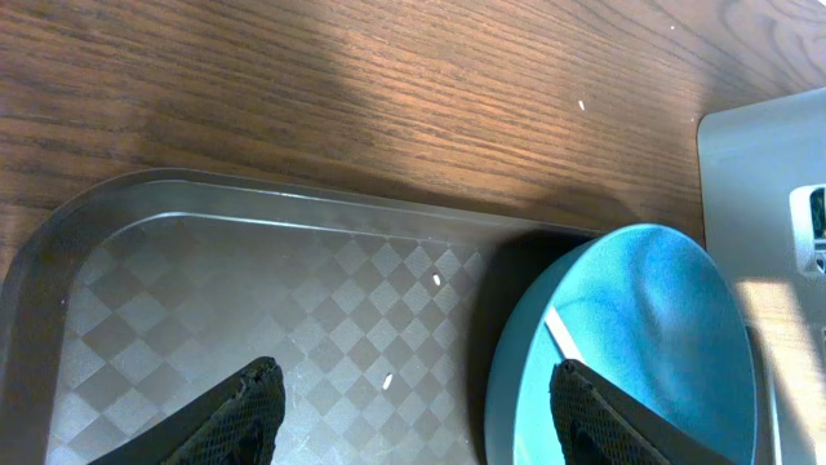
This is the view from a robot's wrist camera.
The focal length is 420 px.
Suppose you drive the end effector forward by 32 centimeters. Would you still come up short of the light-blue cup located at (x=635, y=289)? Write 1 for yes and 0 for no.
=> 0
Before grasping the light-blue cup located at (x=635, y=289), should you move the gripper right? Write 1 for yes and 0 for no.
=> 1
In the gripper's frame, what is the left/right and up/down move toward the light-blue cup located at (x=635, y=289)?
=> 14.4 centimeters to the right; 8.1 centimeters down
